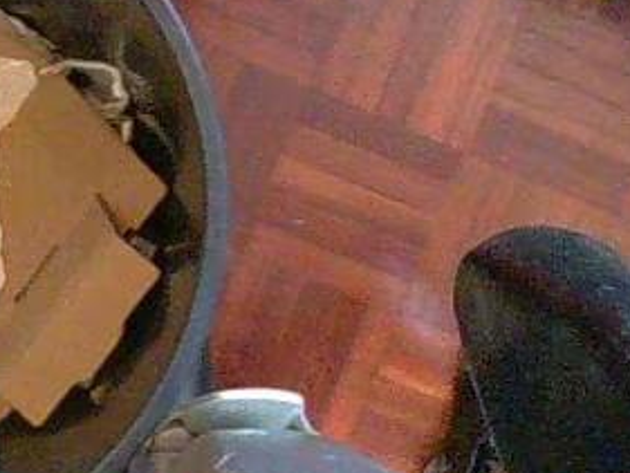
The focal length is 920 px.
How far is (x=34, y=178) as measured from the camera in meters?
0.485

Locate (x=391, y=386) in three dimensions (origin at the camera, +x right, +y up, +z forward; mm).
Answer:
(52, -110, 685)

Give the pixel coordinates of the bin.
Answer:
(189, 164)

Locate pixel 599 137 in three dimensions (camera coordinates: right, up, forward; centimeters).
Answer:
(20.5, 7.3, 71.3)

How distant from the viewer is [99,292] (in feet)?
1.451

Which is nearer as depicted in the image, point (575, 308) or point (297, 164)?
point (575, 308)

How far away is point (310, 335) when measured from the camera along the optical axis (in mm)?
672

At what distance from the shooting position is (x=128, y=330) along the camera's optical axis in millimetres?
447

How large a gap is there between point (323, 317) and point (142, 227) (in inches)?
9.36

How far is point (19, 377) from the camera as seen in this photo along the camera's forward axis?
43.6cm

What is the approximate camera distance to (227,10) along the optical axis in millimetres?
649

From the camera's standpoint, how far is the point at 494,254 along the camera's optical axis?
0.101 metres

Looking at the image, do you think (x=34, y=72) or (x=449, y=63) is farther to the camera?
(x=449, y=63)

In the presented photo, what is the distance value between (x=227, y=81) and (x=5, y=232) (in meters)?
0.227

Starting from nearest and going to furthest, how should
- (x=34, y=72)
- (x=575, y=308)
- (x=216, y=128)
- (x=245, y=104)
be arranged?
1. (x=575, y=308)
2. (x=216, y=128)
3. (x=34, y=72)
4. (x=245, y=104)

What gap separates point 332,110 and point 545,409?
589mm

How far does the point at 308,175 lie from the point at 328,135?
0.033 meters

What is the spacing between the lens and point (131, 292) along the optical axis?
444mm
